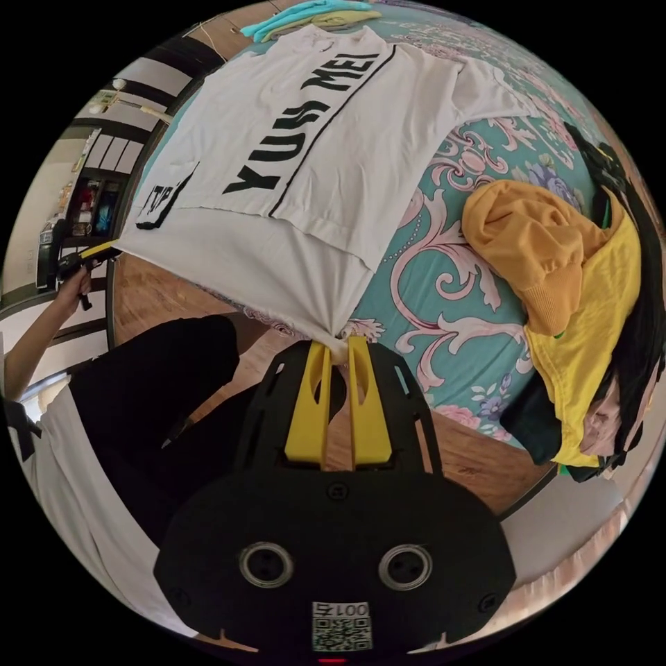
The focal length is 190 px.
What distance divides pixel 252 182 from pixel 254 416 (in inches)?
10.78

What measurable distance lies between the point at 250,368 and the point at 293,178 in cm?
103.0

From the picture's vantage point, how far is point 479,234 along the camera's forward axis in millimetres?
142

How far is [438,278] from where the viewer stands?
183 mm

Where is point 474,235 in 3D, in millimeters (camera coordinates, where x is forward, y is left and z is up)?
(147, -139, 102)

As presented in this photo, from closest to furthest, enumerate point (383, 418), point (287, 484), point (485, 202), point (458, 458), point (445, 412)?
point (287, 484)
point (383, 418)
point (485, 202)
point (445, 412)
point (458, 458)

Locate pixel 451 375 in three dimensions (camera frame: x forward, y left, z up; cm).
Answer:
(20.0, -13.6, -4.3)

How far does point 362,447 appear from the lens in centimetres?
6.1

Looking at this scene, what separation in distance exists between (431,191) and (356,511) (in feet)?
0.880

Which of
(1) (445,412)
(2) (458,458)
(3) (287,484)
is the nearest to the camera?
(3) (287,484)

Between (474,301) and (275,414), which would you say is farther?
(474,301)

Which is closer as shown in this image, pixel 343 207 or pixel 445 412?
pixel 343 207

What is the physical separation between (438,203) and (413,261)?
0.260 feet

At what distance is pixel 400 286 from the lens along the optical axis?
193 millimetres

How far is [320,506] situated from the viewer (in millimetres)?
40

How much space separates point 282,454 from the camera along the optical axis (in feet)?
0.198

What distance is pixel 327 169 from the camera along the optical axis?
171 millimetres

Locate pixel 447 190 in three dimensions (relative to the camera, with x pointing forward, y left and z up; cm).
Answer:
(16.2, -13.1, 17.0)

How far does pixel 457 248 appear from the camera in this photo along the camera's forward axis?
6.81 inches

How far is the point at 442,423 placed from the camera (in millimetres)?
879

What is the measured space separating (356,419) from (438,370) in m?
0.172

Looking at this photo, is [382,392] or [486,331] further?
[486,331]

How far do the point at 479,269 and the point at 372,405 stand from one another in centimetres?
20.2
